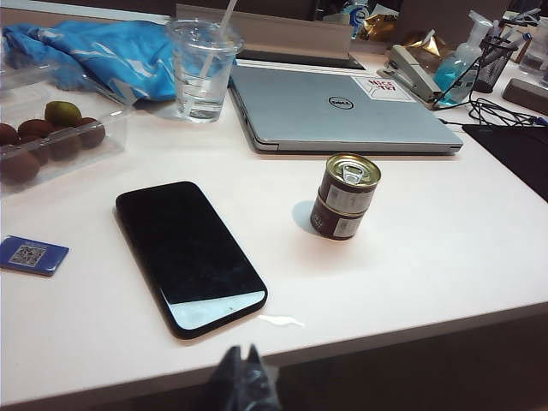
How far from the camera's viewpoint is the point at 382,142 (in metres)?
0.541

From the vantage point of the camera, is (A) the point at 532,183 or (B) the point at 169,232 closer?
(B) the point at 169,232

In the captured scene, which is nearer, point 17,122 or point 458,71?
point 17,122

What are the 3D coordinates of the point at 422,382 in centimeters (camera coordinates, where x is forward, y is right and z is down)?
(110.0, 39.7, 49.5)

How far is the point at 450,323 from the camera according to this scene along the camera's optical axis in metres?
0.356

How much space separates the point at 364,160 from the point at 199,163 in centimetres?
18.9

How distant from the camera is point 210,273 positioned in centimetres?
32.6

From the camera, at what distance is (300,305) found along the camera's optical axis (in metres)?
0.333

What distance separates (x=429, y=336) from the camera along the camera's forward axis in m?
0.354

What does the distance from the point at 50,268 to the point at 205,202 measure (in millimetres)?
144

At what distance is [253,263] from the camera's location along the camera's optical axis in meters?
0.357

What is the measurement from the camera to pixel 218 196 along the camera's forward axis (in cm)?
41.7

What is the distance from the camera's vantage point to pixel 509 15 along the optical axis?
1654mm

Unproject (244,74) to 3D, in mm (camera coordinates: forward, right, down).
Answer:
(618, -58, -209)

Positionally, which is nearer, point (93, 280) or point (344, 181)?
point (93, 280)

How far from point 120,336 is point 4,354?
0.071m

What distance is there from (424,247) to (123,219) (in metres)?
0.307

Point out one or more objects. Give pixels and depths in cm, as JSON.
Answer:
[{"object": "black smartphone", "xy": [188, 255], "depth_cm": 33.5}, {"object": "grey stapler", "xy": [411, 77], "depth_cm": 74.6}, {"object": "closed silver Dell laptop", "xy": [342, 111], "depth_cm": 58.8}]
